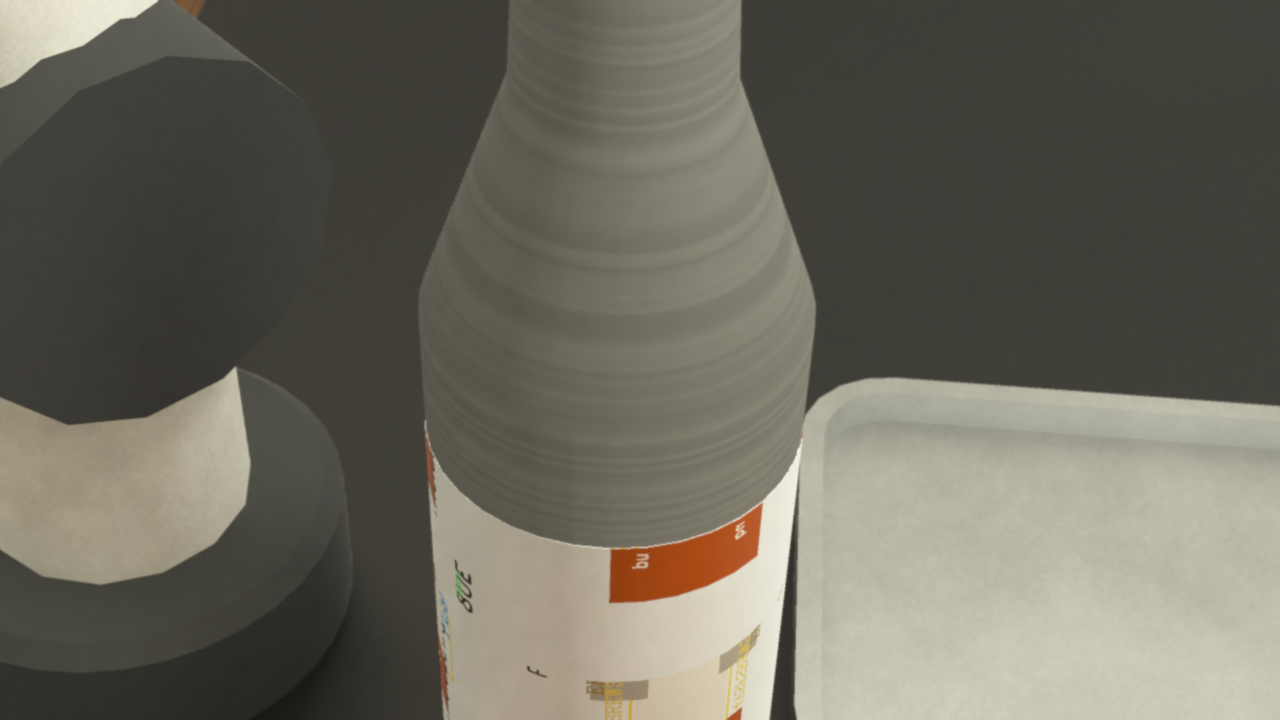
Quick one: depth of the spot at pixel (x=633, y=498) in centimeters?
Roughly 27.0 cm from the viewpoint.
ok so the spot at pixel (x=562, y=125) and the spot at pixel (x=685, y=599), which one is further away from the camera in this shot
I think the spot at pixel (x=685, y=599).
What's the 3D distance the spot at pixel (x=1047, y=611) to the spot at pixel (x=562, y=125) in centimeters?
Around 21.7 cm, point to point.
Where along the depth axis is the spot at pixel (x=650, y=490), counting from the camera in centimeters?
Looks like 26.9 cm.
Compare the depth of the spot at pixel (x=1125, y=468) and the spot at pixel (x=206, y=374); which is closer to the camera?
The spot at pixel (x=206, y=374) is closer.
